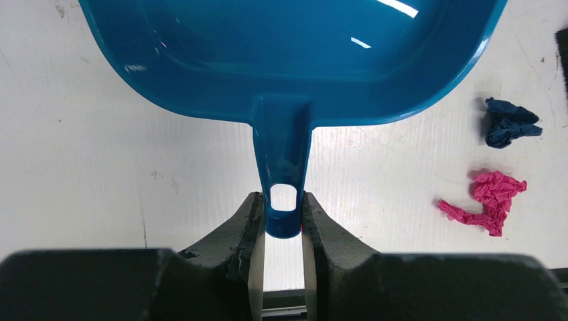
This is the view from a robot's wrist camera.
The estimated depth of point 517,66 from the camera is 11.4 inches.
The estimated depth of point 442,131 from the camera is 11.4 inches.
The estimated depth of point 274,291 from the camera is 11.6 inches.
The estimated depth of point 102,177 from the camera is 9.7 inches.
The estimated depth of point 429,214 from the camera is 12.1 inches.
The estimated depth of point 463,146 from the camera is 11.7 inches.
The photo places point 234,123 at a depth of 10.1 inches.
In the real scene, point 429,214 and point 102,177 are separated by 12.4 inches, point to point.
